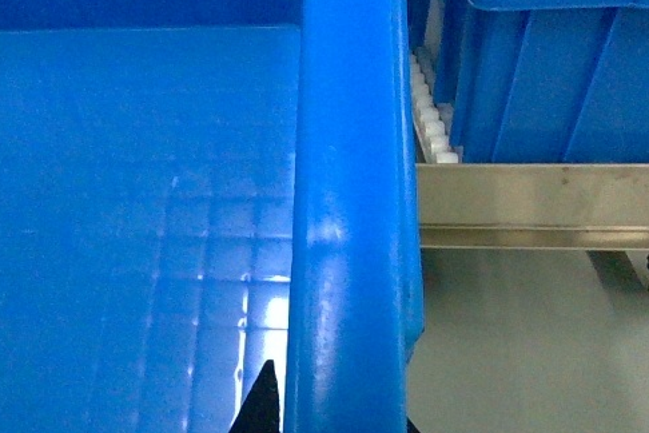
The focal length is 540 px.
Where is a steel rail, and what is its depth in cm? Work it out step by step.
Pixel: (548, 203)
Opposite edges: (548, 248), (549, 164)
Size in the image = sqrt((549 - 548)^2 + (248 - 164)^2) = 84 px
True size ≈ 8.7 cm
Depth = focal length * true size / size in the image = 540 * 8.7 / 84 = 55.9 cm
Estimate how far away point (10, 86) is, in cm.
30.2
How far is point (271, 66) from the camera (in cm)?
29.2
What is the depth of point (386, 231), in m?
0.08
